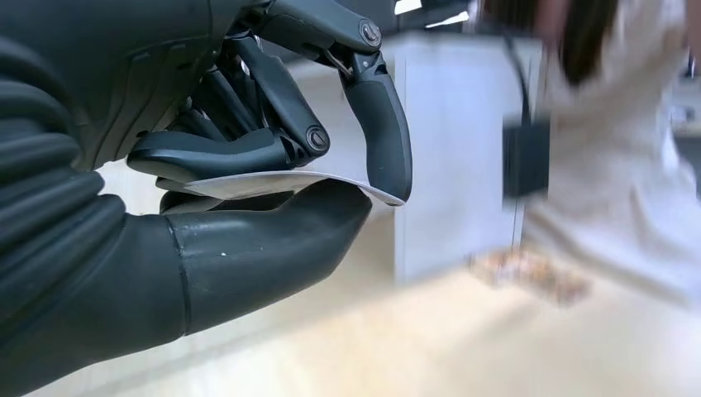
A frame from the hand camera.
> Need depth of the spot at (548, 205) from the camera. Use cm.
55 centimetres
